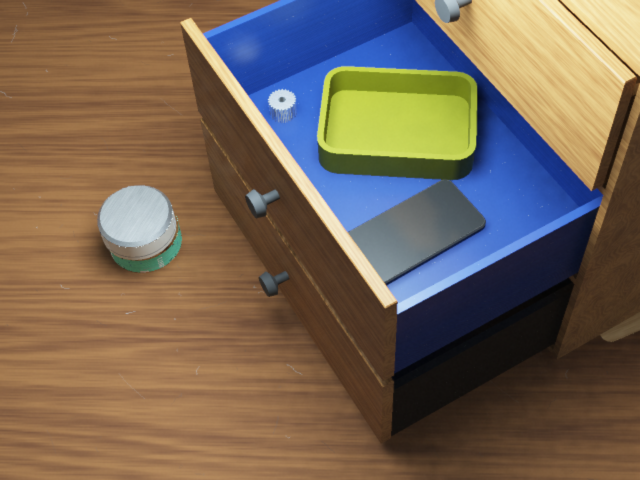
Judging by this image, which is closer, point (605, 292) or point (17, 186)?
point (605, 292)

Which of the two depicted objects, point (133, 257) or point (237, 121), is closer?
point (237, 121)

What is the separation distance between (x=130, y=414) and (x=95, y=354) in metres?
0.086

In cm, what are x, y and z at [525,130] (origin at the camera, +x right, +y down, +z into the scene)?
(21.2, -11.3, 105.7)

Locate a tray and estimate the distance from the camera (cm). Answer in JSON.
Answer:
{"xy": [398, 123], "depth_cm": 109.4}

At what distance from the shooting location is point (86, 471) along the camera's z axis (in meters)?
1.057

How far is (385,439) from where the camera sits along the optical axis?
104.9 centimetres

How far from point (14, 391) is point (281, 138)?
0.398 m

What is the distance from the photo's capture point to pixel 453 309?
90.0cm

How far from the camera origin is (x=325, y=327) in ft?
3.412

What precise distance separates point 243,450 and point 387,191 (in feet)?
1.005

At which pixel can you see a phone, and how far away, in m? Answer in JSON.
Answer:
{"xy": [417, 230], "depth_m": 1.010}

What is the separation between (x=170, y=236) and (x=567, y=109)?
1.641 ft

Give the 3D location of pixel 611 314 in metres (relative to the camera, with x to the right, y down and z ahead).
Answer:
(0.310, 0.079, 1.092)

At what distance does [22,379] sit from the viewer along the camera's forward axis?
3.671ft

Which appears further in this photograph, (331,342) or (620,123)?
(331,342)

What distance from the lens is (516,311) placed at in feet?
3.709

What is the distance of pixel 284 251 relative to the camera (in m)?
1.051

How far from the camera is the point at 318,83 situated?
1134 millimetres
